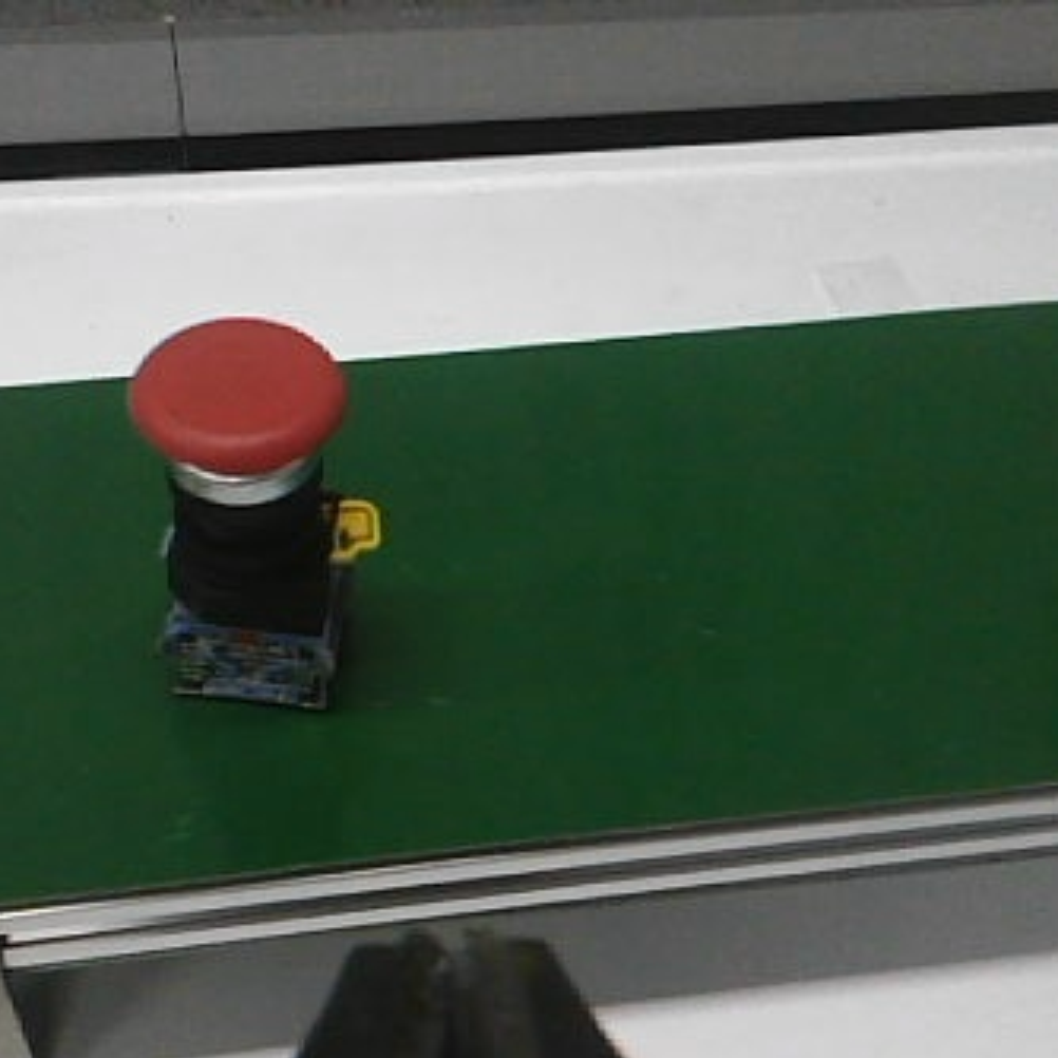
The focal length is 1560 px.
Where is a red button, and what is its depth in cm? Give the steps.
Location: (242, 394)
Edges: (131, 395), (346, 395)
Span in the image = 346 - 131 = 215 px
Real span ≈ 3.9 cm
Distance from the camera = focal length · real span / span in the image = 1560 · 3.9 / 215 = 28.3 cm
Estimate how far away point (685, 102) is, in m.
0.588
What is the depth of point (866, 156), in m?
0.587
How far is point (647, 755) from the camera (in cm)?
32.2
